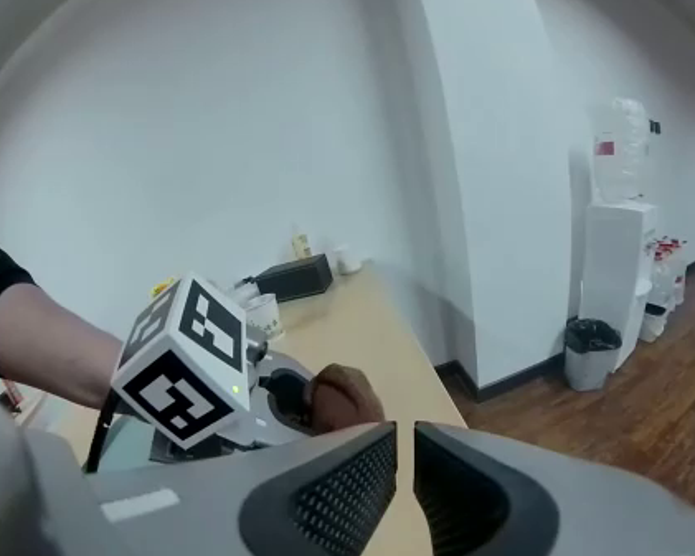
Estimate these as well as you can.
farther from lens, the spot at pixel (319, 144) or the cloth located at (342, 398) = the spot at pixel (319, 144)
